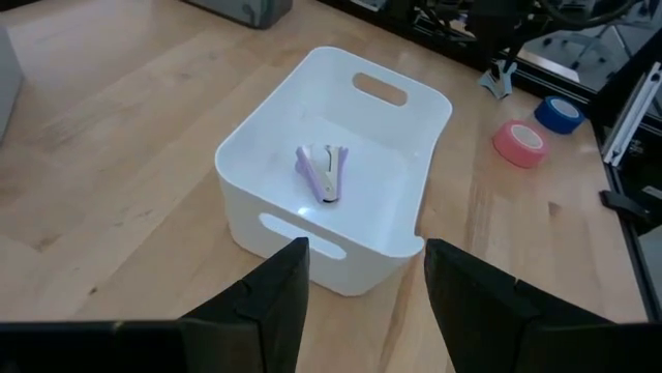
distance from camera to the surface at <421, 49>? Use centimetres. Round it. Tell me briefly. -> It's about 55 cm away.
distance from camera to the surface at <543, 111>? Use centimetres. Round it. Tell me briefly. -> It's about 49 cm away.
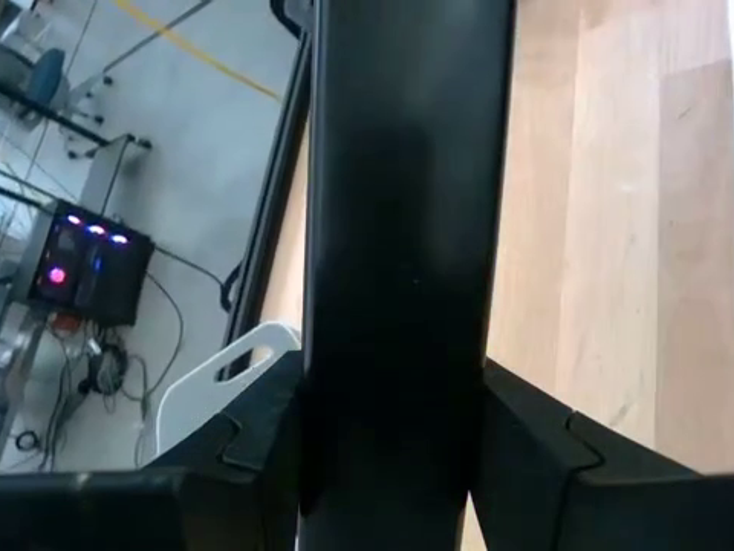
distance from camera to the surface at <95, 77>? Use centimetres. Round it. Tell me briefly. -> It's about 328 cm away.
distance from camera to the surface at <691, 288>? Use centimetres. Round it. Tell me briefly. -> It's about 25 cm away.
